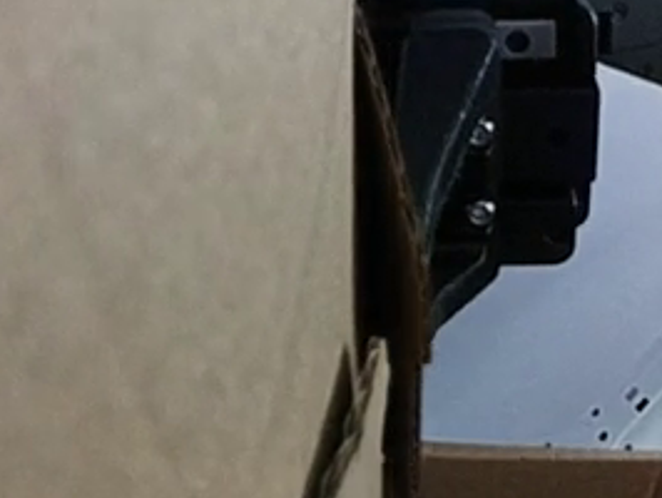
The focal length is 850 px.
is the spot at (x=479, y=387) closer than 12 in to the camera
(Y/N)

N

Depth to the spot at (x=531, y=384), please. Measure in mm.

721 mm.

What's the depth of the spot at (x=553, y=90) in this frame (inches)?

The depth is 8.0 in.

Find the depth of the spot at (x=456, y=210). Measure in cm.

I'd say 19.3 cm.

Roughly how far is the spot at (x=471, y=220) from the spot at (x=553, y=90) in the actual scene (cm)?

My estimate is 4.1 cm.

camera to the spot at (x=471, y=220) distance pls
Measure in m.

The spot at (x=471, y=220) sits about 0.195 m away.

